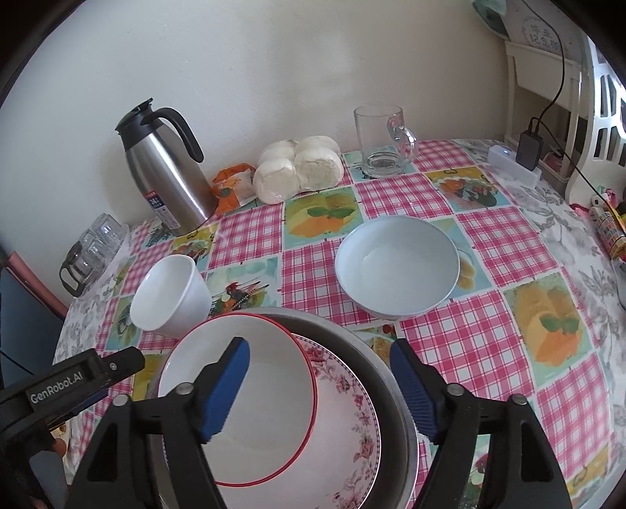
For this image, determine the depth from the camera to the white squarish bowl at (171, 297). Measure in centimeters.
~30.9cm.
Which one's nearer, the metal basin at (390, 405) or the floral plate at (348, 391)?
The metal basin.
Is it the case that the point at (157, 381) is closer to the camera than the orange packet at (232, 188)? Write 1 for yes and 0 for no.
1
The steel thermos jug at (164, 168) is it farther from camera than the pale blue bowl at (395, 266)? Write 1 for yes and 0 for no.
1
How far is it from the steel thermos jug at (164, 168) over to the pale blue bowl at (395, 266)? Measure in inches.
~15.9in.
